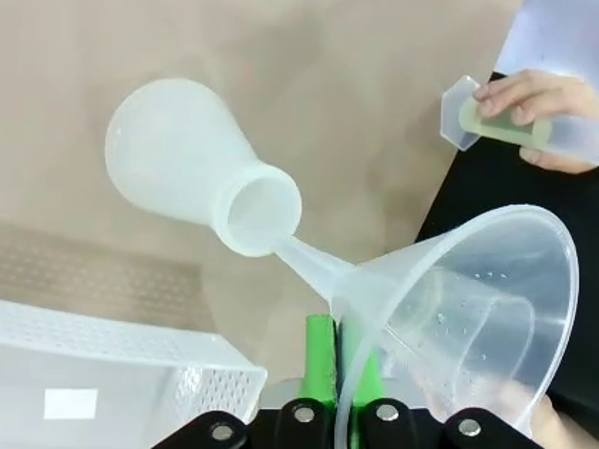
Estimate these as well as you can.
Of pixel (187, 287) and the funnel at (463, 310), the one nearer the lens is the funnel at (463, 310).
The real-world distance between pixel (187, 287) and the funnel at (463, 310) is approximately 32 centimetres.
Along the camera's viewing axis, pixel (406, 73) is 49 centimetres out.
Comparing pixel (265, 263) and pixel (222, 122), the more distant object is pixel (265, 263).
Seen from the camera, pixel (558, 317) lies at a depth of 16 centimetres.
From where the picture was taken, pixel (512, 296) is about 17 centimetres away.
